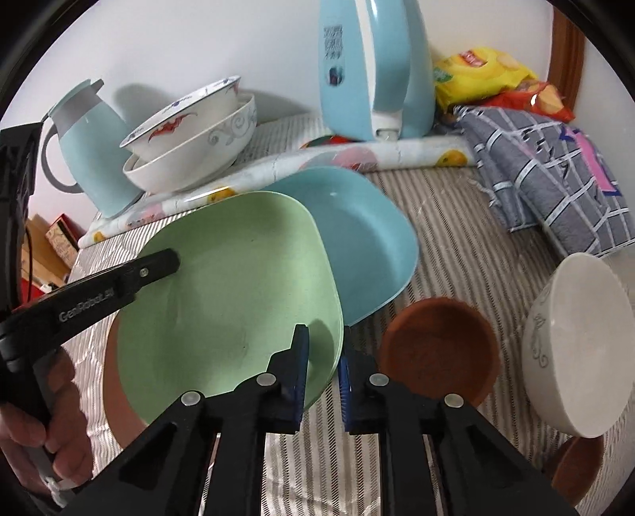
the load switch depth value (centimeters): can't see any load switch
viewer distance to the square blue plastic plate (centimeters): 18.7
the spot at pixel 252,329 range from camera (centimeters): 14.5
depth at the spot at pixel 235,216 (centimeters): 16.3
the square pale-green plastic plate at 222,294 compared to the spot at pixel 149,395, nearer: spot at pixel 149,395
